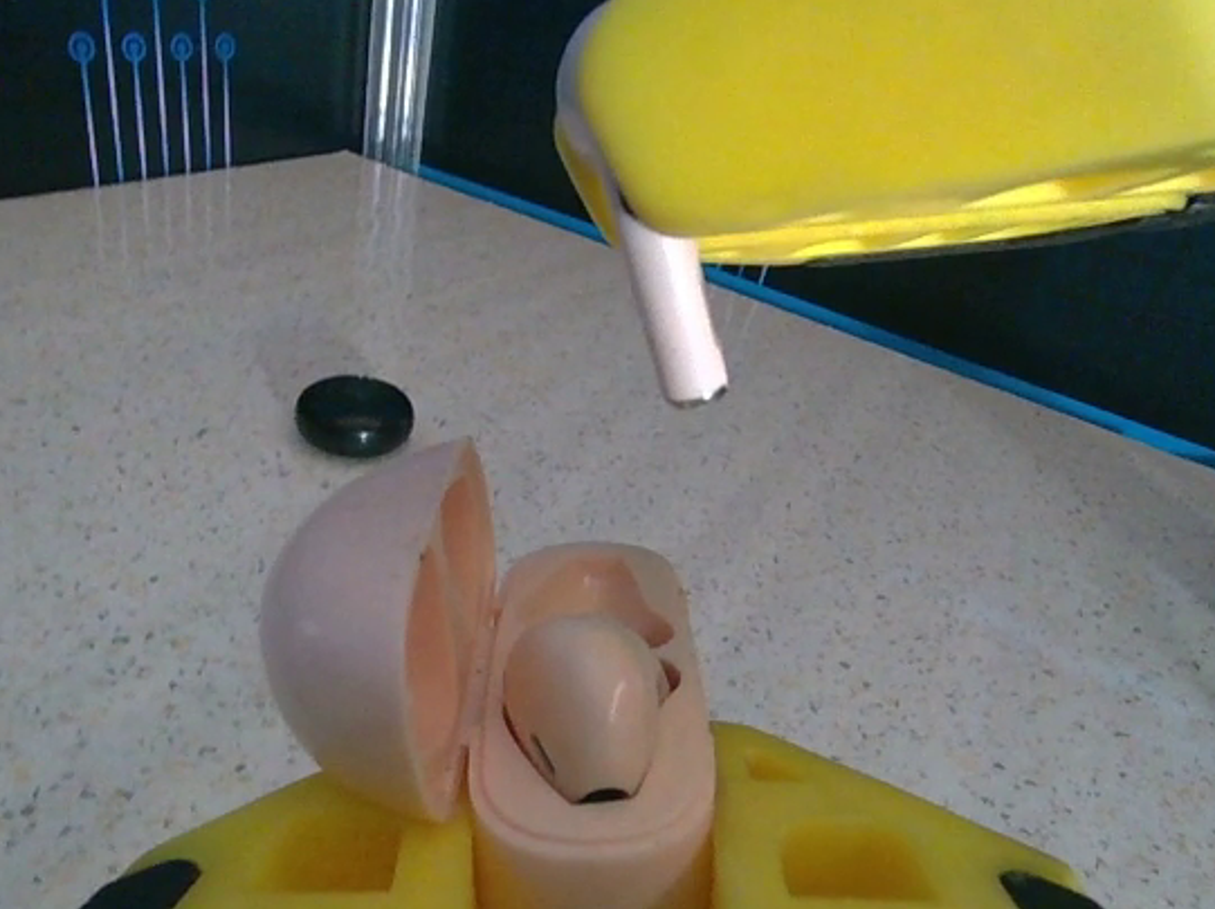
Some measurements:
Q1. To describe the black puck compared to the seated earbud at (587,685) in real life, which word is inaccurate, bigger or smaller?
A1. smaller

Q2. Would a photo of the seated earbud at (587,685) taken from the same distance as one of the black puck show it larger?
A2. no

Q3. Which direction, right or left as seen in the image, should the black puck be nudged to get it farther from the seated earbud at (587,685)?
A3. left

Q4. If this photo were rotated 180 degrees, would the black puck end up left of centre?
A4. no

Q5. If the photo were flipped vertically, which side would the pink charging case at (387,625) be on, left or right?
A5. left

